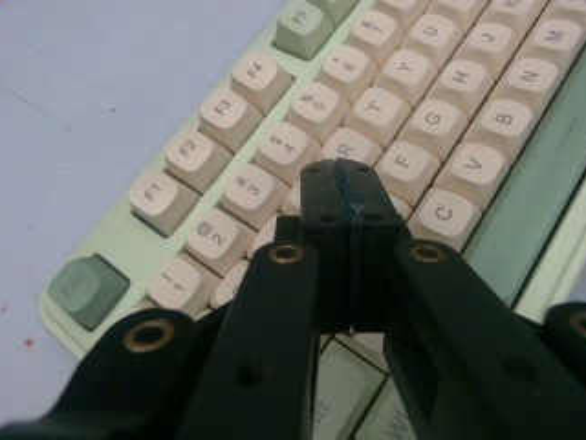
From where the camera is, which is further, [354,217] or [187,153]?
[187,153]

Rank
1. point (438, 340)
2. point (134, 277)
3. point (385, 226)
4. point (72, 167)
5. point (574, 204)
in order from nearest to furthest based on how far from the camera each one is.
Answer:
1. point (438, 340)
2. point (385, 226)
3. point (574, 204)
4. point (134, 277)
5. point (72, 167)

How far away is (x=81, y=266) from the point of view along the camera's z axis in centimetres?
12.9

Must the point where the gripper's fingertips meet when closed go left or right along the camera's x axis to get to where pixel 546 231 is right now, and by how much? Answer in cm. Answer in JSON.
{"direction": "right", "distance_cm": 6.1}

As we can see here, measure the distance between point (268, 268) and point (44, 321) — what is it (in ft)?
0.339

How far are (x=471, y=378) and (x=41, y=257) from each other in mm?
195

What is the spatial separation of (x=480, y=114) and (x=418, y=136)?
0.070 feet

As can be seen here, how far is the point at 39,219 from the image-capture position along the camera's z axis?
19.8 cm

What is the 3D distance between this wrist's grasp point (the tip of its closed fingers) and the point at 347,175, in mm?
9

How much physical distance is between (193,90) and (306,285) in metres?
0.166

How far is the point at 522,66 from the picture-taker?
0.127 metres

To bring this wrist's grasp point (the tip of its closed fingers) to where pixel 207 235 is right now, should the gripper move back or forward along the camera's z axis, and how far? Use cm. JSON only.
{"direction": "forward", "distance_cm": 1.9}

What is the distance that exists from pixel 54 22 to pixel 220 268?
24.4 centimetres

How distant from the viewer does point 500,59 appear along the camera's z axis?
0.431 ft

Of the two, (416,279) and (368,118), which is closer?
(416,279)

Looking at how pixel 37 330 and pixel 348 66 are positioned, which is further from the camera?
pixel 37 330

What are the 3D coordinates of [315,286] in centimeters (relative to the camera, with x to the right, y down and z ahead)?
(0.4, 1.2, 7.0)

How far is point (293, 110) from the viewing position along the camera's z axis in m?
0.137

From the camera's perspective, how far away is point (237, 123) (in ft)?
0.461

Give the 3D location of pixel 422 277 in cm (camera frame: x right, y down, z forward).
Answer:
(2.3, 1.0, 7.0)

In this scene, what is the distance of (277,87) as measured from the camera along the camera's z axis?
0.480 ft

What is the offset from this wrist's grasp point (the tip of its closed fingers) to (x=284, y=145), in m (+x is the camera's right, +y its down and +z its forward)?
(-0.013, -0.020, 0.026)

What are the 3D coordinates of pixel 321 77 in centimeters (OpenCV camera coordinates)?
(1.0, -5.1, 14.2)

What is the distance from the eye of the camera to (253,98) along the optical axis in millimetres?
145

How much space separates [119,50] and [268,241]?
18.1cm

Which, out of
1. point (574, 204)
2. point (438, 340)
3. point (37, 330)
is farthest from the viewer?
point (37, 330)

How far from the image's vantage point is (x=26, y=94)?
243 millimetres
